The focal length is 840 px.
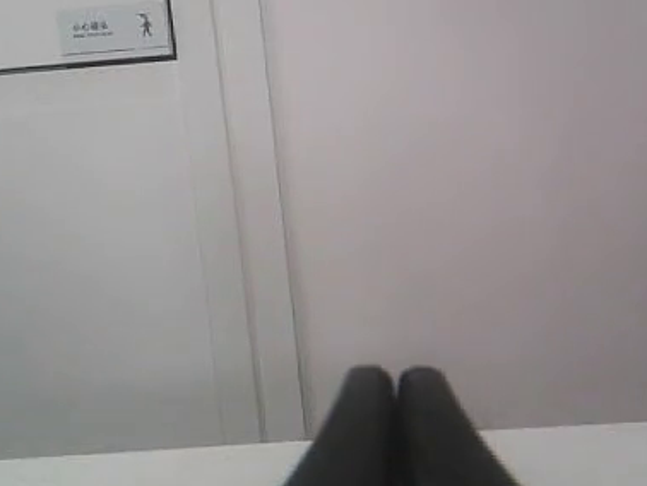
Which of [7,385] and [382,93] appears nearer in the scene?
[382,93]

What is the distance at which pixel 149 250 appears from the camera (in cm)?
96.5

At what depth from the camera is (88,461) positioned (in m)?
0.772

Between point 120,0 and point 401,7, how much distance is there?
11.91 inches

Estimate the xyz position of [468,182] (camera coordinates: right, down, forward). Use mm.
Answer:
(155, -65, 893)

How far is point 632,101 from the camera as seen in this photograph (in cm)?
85.1

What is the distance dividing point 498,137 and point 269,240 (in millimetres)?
275

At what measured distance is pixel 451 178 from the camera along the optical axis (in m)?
0.896

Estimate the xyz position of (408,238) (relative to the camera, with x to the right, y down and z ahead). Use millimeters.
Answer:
(92, -5, 915)

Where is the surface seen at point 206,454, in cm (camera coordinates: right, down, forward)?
(-10.2, 18.6, 76.3)

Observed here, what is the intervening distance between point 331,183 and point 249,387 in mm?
252

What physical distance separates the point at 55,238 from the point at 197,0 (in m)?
0.313

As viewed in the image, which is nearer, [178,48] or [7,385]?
[178,48]

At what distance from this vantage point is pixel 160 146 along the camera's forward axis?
941mm

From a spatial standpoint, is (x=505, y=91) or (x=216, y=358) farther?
(x=216, y=358)

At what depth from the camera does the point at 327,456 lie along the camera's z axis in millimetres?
95

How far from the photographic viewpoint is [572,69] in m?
0.855

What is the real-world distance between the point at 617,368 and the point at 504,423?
5.33 inches

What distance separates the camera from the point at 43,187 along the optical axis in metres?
0.972

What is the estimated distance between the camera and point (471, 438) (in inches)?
3.63

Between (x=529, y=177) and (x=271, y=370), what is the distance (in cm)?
36.0
